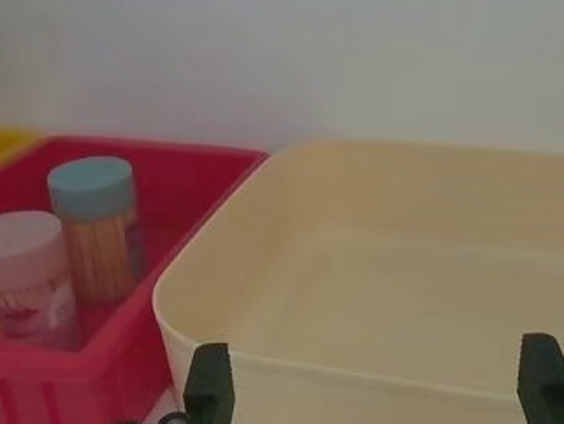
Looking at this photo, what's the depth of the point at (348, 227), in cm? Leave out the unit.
50.2
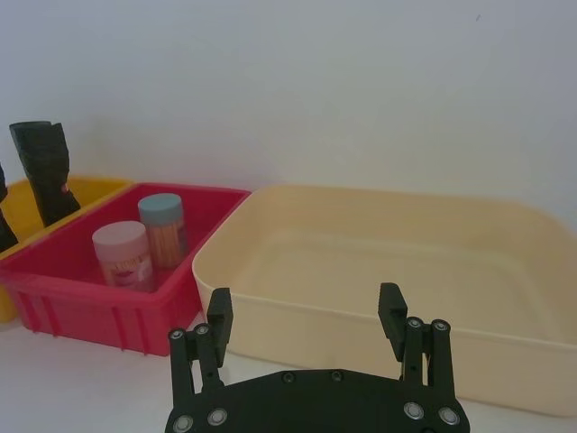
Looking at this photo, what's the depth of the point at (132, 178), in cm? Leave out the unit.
54.7
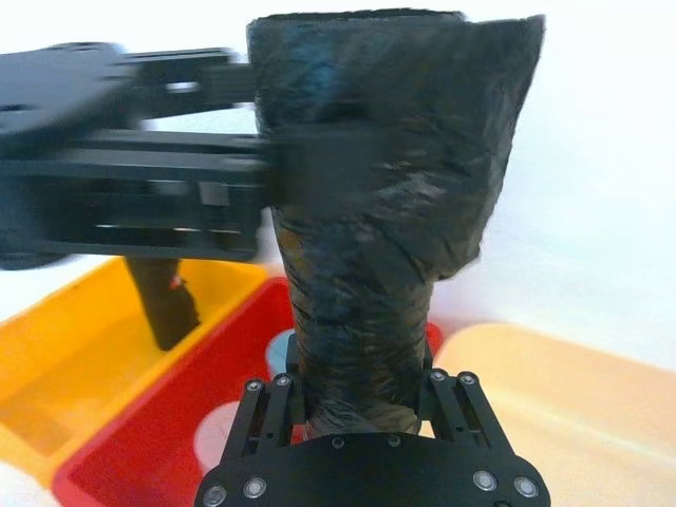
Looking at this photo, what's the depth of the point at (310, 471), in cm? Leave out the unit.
10.4
